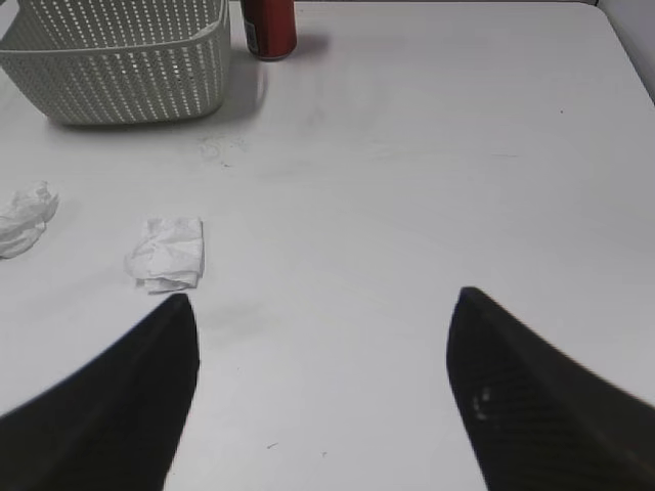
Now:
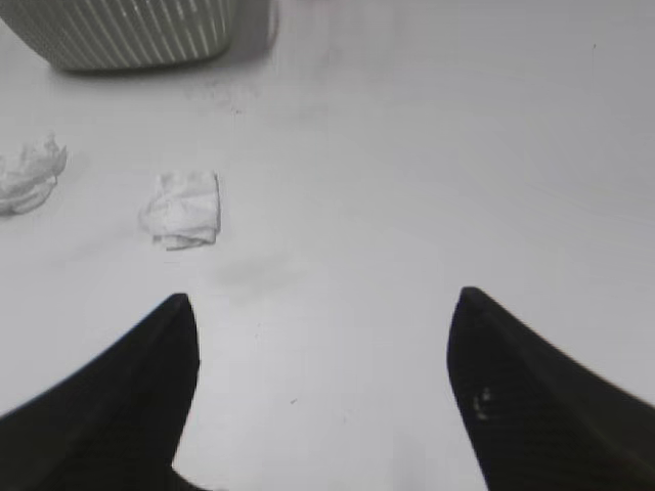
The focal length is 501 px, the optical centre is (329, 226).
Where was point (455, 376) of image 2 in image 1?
on the gripper
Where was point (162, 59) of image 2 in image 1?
[156, 116]
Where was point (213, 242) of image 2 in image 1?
[195, 287]
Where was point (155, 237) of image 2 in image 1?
[138, 281]
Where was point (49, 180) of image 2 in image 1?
[38, 226]
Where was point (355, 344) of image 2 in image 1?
[333, 387]
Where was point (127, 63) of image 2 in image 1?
[123, 119]
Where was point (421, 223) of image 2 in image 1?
[399, 270]
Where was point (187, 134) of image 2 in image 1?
[177, 184]
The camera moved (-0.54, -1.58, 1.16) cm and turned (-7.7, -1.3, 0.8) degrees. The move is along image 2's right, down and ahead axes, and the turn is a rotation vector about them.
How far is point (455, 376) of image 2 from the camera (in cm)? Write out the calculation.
Match in image 1: it moves with the camera, so can't triangulate
Depth ≈ 11.6 cm
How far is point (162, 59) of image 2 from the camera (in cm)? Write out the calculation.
Match in image 1: (156, 116)
Lens distortion: small
Corrected for the turn = (156, 116) rotated by (7.7, 1.3, -0.8) degrees = (160, 46)
Shift in y = 46 − 59 = -13 px
Pixels from centre = 46 − 226 = -180 px
Depth = (focal length × move down − pixels from centre × move ahead) ÷ shift = (501 × (-1.58) − (-180) × 1.16) ÷ (-13) = (-791.58 − (-208.8)) ÷ (-13) = -582.78 ÷ (-13) = 44.8 cm
